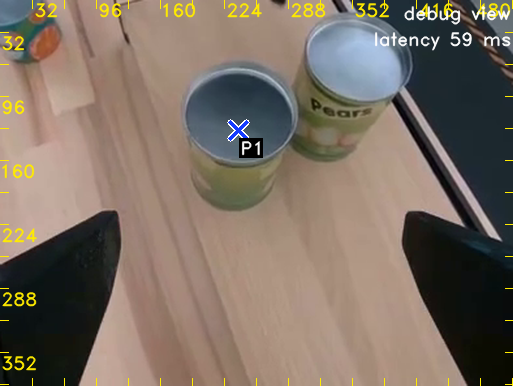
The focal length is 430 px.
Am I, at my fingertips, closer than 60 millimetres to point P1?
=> No.
